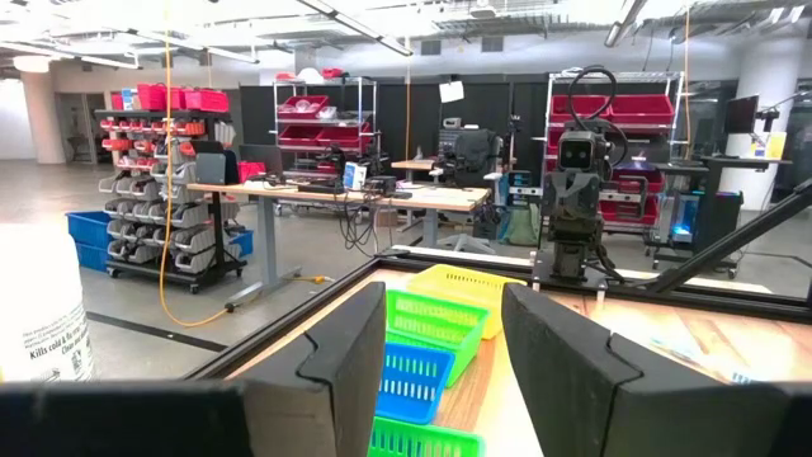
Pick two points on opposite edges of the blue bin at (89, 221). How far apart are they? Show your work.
Real size: about 25.7 cm
Edges: (88, 212), (89, 245)
Size in the image = sqrt((89 - 88)^2 + (245 - 212)^2) = 33 px
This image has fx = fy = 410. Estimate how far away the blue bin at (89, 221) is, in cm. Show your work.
Depth = focal length * real size / size in the image = 410 * 25.7 / 33 = 319.3 cm
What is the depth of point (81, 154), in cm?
517.9
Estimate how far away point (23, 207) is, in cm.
370.3
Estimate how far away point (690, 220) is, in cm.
351.6
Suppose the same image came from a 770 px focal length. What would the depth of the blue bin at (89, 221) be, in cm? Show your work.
Depth = focal length * real size / size in the image = 770 * 25.7 / 33 = 599.7 cm
